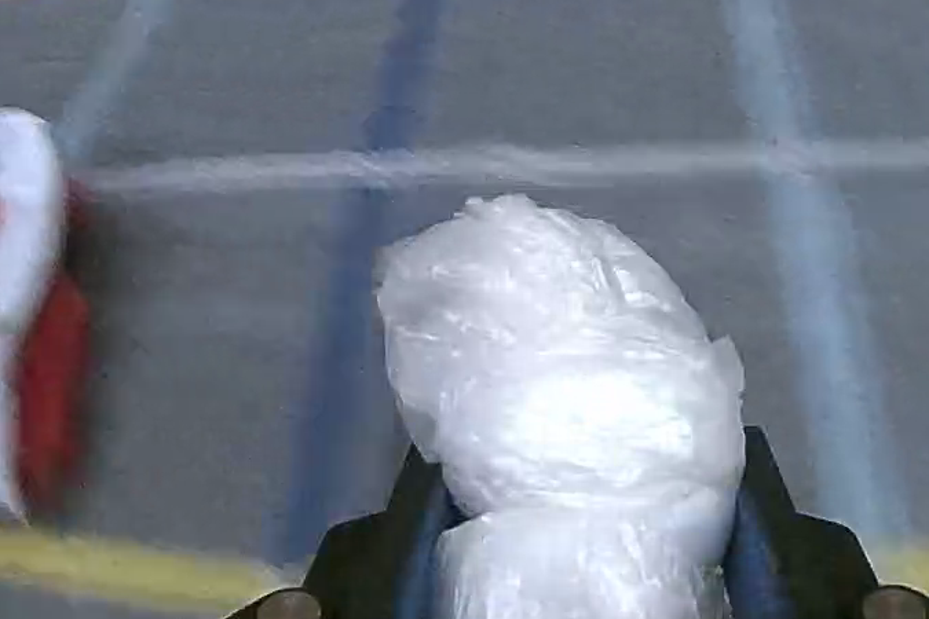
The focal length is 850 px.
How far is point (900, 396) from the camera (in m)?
0.16
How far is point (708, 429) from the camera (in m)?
0.10
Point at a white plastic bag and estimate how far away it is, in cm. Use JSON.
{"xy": [573, 395], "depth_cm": 9.6}
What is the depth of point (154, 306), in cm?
18.2
